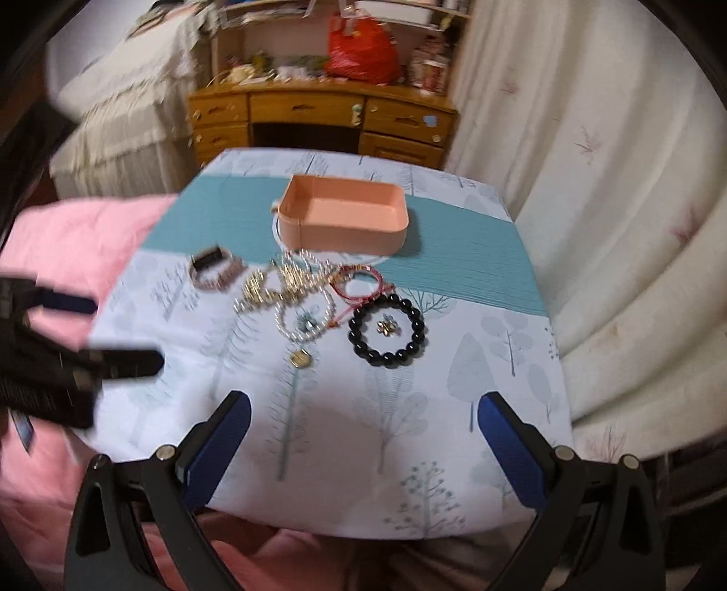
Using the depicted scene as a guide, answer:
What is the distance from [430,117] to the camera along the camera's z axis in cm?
84.8

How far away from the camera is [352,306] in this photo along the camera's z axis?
0.322m

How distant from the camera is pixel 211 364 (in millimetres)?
260

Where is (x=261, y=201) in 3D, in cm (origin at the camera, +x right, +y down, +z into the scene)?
(-17.4, -18.7, 42.0)

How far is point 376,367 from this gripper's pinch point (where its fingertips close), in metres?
0.157

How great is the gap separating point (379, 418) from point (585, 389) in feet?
0.872

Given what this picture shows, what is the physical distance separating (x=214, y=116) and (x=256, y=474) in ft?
4.436

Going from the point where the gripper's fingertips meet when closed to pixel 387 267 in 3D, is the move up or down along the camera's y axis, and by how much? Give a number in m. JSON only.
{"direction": "up", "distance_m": 0.096}

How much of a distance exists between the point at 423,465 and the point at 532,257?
0.396 m

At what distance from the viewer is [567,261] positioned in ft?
1.127

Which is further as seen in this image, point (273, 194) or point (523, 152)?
point (523, 152)

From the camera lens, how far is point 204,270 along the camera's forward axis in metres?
0.328

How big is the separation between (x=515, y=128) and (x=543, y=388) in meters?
0.609

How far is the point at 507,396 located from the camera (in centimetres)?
28.0

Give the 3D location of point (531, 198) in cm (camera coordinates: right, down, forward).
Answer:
(31.8, -21.7, 42.7)

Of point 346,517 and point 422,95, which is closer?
point 346,517

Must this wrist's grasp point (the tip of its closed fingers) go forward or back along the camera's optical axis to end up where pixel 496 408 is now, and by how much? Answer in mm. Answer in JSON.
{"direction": "back", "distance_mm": 33}

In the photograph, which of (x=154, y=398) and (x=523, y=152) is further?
(x=523, y=152)

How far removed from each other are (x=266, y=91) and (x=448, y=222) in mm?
976

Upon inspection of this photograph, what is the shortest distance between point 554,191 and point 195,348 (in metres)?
0.571

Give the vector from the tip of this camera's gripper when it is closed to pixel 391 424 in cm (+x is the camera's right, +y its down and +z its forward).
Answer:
(2.5, 7.1, 12.3)

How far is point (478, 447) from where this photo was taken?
245 millimetres

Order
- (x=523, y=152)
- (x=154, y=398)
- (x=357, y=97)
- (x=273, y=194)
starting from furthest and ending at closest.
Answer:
(x=357, y=97) → (x=523, y=152) → (x=273, y=194) → (x=154, y=398)

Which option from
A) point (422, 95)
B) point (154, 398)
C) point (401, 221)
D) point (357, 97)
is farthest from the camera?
point (422, 95)

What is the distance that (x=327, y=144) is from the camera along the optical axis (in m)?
1.014

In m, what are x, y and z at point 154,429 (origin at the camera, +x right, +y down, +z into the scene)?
(-0.218, 0.121, 0.208)

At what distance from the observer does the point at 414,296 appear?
0.343 meters
